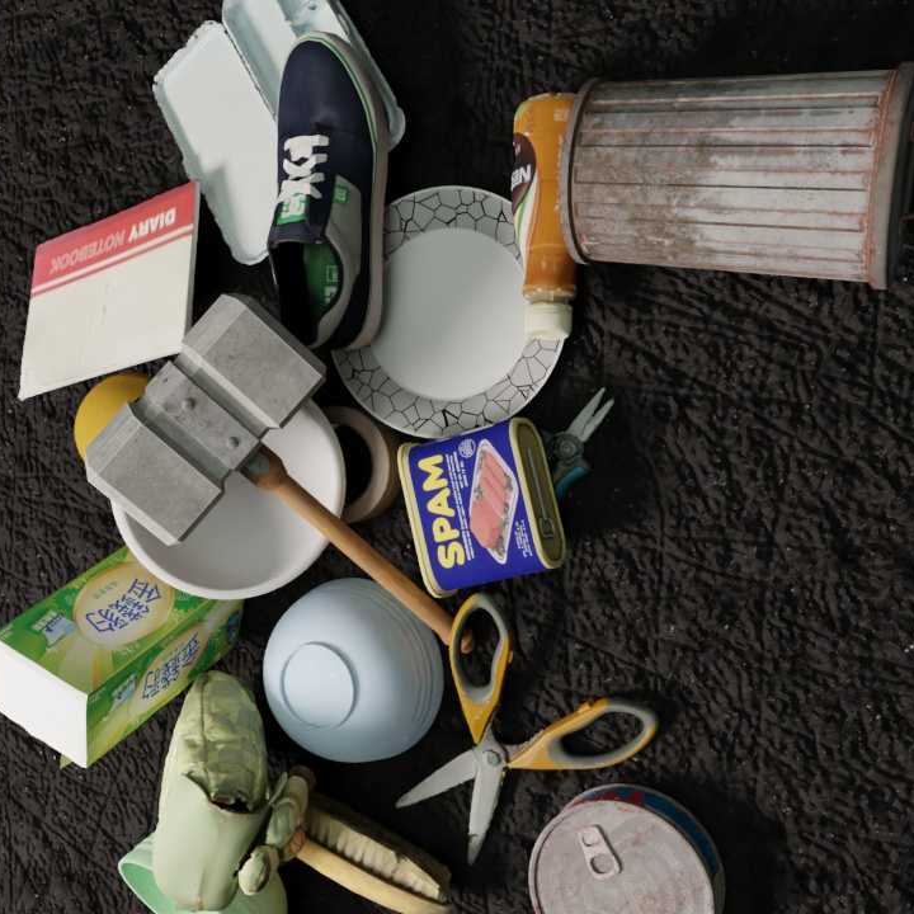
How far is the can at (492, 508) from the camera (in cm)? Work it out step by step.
Opposite edges: (466, 433), (502, 580)
Physical span across the line of sight: about 11.0 cm
Apparent span = sqrt((502 - 466)^2 + (580 - 433)^2) = 151 px
Focal length: about 1160 px
Depth = focal length * physical span / apparent span = 1160 * 11.0 / 151 = 84.5 cm
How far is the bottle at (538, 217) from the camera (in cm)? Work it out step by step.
Opposite edges: (541, 94), (544, 340)
Physical span across the line of sight: about 17.3 cm
Apparent span = sqrt((544 - 541)^2 + (340 - 94)^2) = 246 px
Depth = focal length * physical span / apparent span = 1160 * 17.3 / 246 = 81.6 cm
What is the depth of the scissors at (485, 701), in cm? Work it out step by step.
Opposite edges: (457, 613), (646, 746)
Physical span across the line of sight: about 17.2 cm
Apparent span = sqrt((646 - 457)^2 + (746 - 613)^2) = 231 px
Depth = focal length * physical span / apparent span = 1160 * 17.2 / 231 = 86.4 cm
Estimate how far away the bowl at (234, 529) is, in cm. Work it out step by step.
Opposite edges: (132, 553), (340, 447)
Physical span across the line of sight: about 18.1 cm
Apparent span = sqrt((340 - 132)^2 + (553 - 447)^2) = 233 px
Depth = focal length * physical span / apparent span = 1160 * 18.1 / 233 = 90.1 cm
